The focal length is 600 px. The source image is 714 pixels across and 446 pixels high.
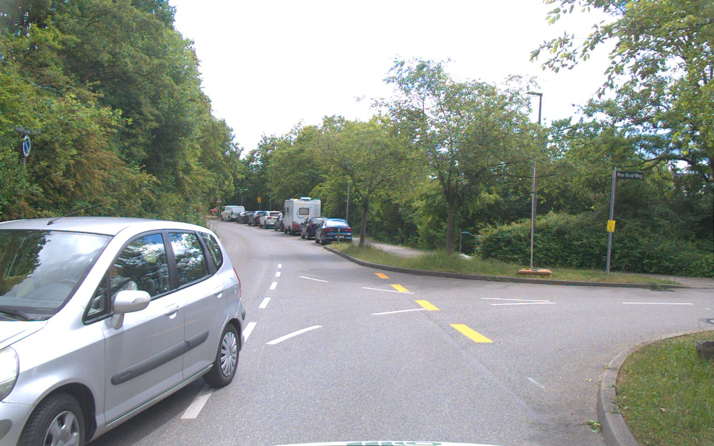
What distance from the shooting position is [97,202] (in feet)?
51.4

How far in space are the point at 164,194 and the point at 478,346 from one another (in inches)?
714

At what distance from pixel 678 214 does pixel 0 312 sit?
66.6ft

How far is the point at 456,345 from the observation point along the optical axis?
762cm

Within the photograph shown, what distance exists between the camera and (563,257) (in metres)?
20.6

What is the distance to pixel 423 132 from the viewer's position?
1715 cm

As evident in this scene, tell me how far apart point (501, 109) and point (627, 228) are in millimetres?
5539

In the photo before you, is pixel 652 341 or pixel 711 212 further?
pixel 711 212

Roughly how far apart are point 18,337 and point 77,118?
1078 centimetres

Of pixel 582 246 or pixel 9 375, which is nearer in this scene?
pixel 9 375

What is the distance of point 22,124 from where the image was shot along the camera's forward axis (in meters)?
10.3

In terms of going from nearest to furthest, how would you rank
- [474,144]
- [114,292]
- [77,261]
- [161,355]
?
[114,292] → [161,355] → [77,261] → [474,144]

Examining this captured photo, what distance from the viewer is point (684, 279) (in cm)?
1673

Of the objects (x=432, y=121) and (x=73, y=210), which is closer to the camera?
(x=73, y=210)

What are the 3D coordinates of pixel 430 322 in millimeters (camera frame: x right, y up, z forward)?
(1075, -1546, 9478)

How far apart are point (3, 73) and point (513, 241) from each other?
16785 millimetres

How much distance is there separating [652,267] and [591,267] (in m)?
2.55

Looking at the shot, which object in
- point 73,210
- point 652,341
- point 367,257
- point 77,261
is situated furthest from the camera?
point 367,257

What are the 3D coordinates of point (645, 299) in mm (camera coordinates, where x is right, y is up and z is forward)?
(6120, -1656, 13028)

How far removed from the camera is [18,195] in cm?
1177

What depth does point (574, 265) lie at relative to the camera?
20114 mm

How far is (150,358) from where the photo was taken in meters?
4.21

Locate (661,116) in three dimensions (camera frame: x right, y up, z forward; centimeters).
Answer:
(430, 141, 864)
